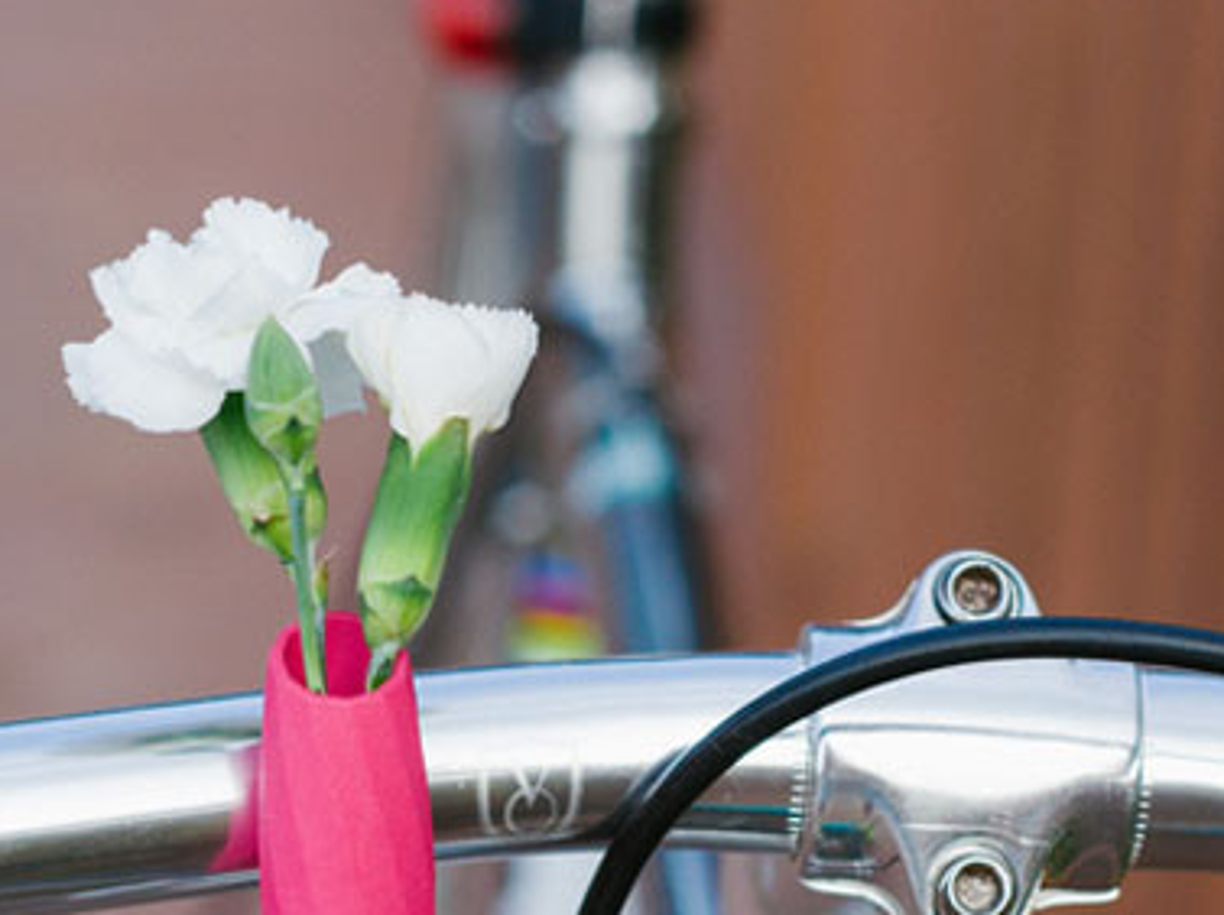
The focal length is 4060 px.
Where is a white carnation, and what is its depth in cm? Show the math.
Position in the image: (215, 316)
Edges: (66, 371), (374, 270)
Size in pixels = sqrt((374 - 66)^2 + (371 - 270)^2) = 324 px
Real size: about 3.7 cm
Depth = focal length * real size / size in pixels = 4060 * 3.7 / 324 = 46.4 cm
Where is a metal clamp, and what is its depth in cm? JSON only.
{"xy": [969, 777], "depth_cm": 51.7}
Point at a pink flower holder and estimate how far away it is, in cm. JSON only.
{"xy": [349, 913], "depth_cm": 48.7}
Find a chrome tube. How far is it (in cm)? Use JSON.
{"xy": [14, 812], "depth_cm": 51.9}
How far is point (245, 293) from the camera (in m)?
0.468
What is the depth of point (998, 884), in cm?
51.9
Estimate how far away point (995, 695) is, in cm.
52.1
